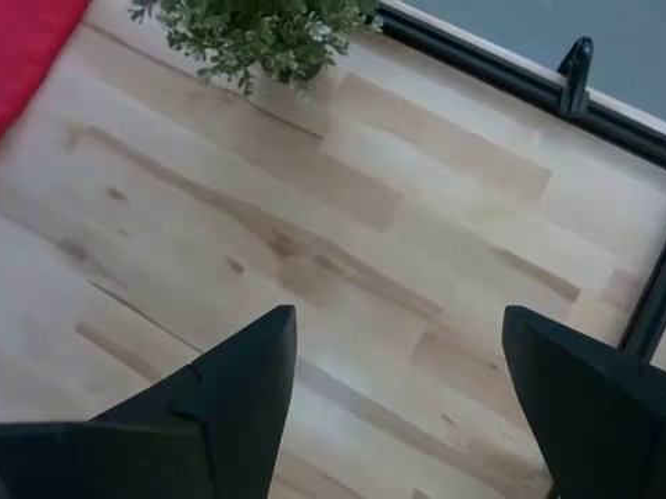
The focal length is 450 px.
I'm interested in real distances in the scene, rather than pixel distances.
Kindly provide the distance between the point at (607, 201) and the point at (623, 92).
Roughly 123.6 cm in a straight line.

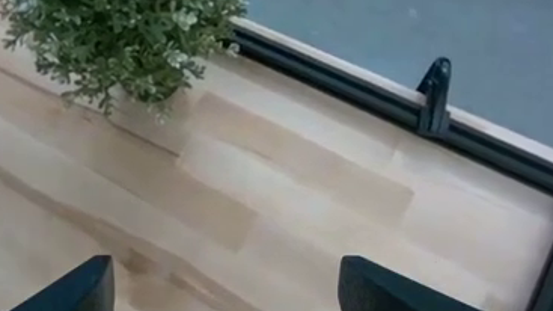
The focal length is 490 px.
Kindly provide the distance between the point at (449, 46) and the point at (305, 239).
Roughly 136.3 cm in a straight line.

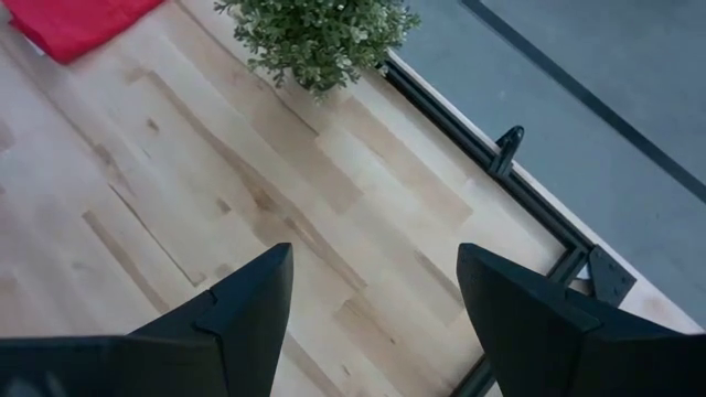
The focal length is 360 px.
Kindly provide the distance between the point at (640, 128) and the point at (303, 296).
Roughly 192.9 cm in a straight line.

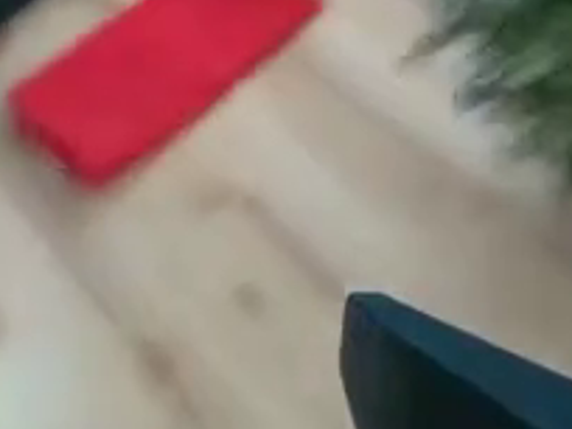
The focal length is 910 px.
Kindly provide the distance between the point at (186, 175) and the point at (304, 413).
Roughly 19.0 cm in a straight line.

